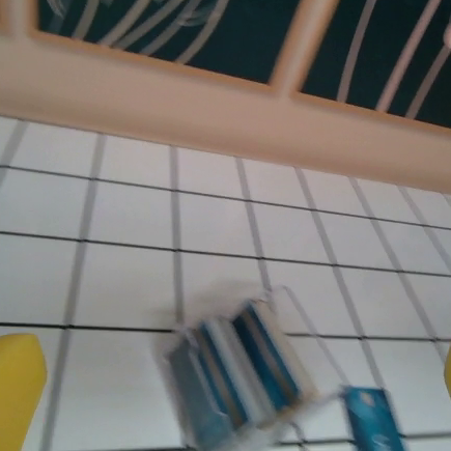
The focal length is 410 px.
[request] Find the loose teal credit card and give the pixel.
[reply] [371, 420]
